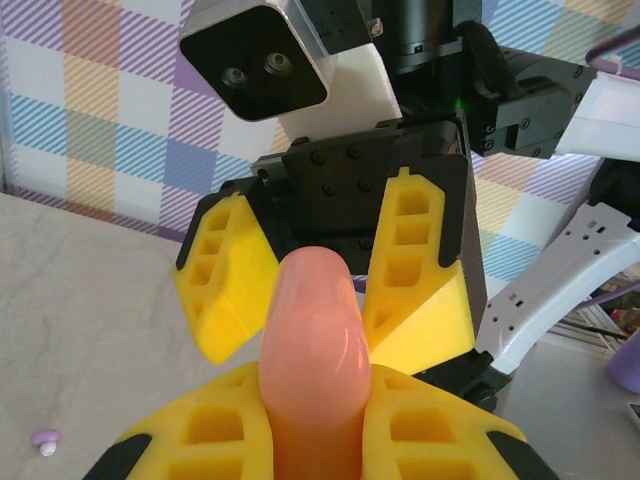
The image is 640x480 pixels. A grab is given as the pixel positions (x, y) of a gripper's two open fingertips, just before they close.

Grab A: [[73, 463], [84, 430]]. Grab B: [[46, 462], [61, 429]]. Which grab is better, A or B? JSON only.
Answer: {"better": "B", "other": "misses"}

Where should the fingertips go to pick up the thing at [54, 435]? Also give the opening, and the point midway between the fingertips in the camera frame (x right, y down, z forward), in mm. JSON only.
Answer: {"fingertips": [[33, 466], [52, 426]], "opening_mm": 38, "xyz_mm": [-251, 190, 361]}

